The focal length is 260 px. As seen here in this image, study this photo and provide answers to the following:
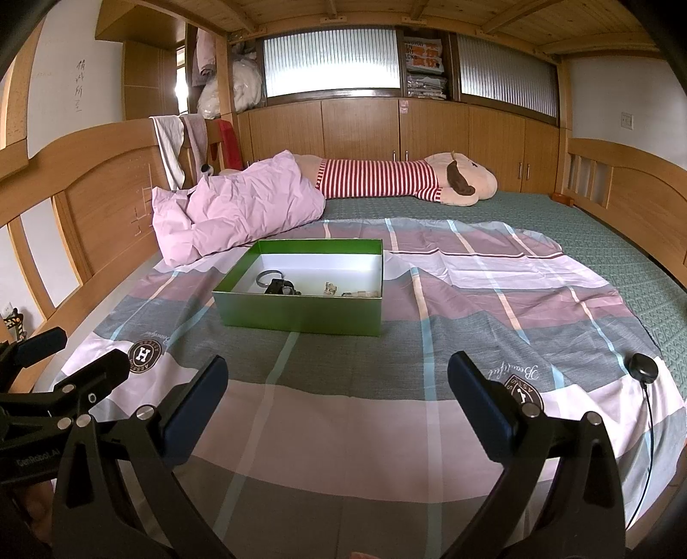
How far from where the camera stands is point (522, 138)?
106.6cm

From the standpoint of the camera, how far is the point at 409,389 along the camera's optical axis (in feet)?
1.005

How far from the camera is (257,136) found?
1180 mm

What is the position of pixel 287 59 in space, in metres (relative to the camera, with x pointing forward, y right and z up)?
(1.013, -0.278, 1.161)

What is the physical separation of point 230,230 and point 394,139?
942mm

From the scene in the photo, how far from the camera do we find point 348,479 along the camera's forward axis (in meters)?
0.213

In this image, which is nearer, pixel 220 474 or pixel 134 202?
pixel 220 474

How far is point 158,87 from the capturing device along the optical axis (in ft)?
5.015

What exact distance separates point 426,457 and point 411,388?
0.097 metres

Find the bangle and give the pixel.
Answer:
(269, 275)

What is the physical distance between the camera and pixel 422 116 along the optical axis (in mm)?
1091

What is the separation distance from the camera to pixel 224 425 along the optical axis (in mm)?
267

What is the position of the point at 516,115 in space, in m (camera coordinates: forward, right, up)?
(1.011, 0.987, 0.920)

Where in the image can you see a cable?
(651, 437)

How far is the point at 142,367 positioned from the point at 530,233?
103.5 cm

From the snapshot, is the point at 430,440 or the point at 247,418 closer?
the point at 430,440

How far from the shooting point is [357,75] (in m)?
1.062

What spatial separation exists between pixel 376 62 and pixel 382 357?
4.597ft

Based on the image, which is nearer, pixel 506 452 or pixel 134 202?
pixel 506 452
